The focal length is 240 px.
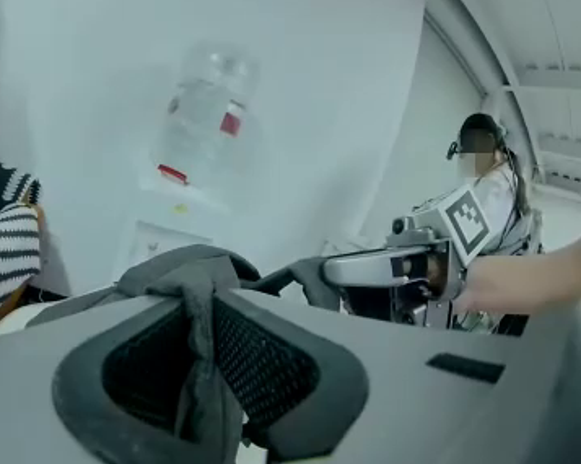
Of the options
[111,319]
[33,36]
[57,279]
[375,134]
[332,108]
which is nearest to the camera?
[111,319]

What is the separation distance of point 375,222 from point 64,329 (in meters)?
1.737

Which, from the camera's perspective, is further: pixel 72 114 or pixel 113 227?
pixel 113 227

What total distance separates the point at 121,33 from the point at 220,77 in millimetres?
489

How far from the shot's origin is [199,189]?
28.78 inches

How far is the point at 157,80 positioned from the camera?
0.718 m

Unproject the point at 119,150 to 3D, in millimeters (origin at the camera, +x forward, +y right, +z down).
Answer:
(752, -649, -300)

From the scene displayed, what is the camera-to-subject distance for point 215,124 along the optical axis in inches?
25.59

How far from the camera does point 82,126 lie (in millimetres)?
636

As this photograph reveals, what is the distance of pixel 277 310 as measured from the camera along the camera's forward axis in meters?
0.098

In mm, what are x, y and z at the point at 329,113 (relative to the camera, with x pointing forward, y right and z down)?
(1176, 222, -578)

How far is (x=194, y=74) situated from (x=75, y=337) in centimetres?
77.0

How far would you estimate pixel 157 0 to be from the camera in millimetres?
578

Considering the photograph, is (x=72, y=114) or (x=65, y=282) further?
(x=65, y=282)

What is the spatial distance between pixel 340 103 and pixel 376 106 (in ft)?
0.921

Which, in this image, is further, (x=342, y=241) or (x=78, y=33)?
(x=342, y=241)

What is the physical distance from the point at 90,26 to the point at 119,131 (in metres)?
0.449

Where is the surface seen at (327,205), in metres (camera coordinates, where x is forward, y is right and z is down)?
(1.390, 0.205, -0.138)

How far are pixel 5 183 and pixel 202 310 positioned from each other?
1.088m

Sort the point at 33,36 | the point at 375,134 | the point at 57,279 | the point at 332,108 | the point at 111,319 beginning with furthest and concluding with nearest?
the point at 375,134
the point at 332,108
the point at 57,279
the point at 33,36
the point at 111,319

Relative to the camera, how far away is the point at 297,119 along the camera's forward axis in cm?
109.4

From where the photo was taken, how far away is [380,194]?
5.290 ft

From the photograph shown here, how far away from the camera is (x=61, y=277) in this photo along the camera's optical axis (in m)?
0.822
